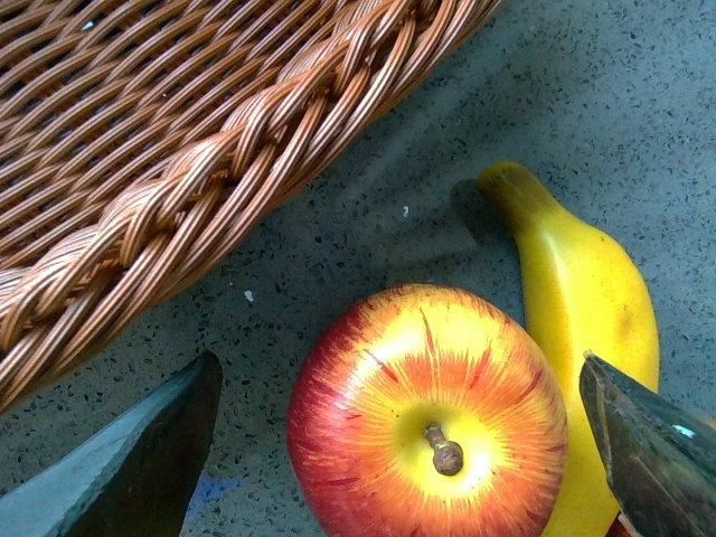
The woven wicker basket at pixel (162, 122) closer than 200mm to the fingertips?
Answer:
Yes
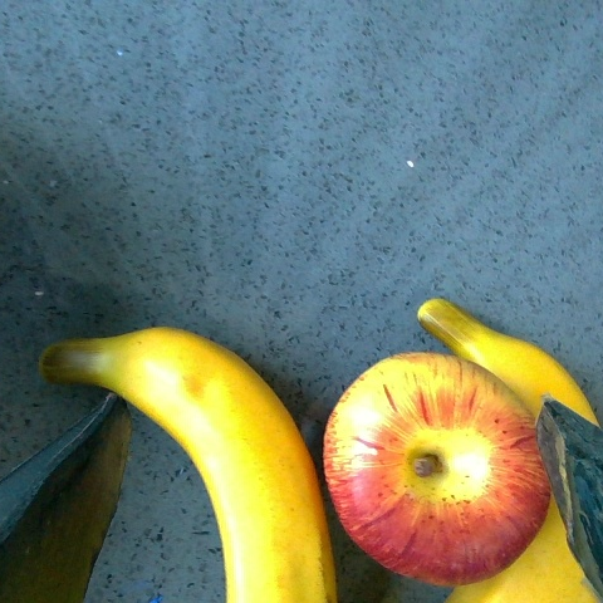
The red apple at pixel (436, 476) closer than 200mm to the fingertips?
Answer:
Yes
